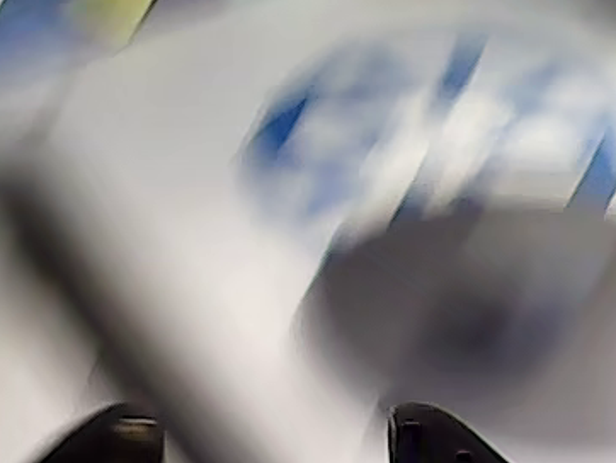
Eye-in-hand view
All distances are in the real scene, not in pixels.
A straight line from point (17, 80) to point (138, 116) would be 5 cm long.
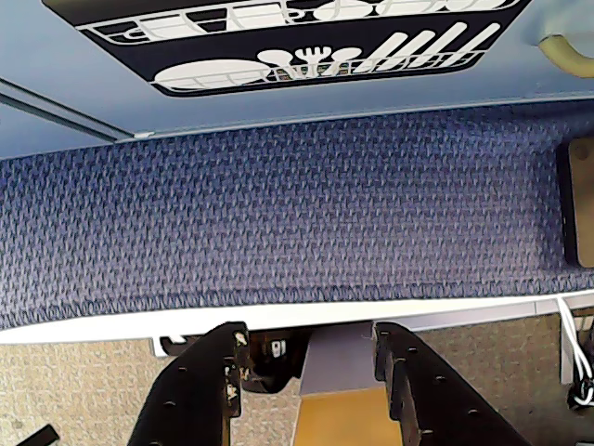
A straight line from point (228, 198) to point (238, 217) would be 1 cm long.
